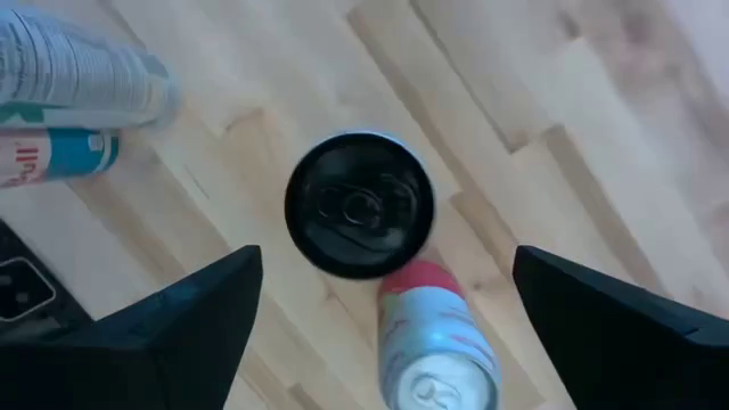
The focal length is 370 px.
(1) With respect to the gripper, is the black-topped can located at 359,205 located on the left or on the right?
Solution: left
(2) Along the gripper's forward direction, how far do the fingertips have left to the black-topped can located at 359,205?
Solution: 3.1 cm
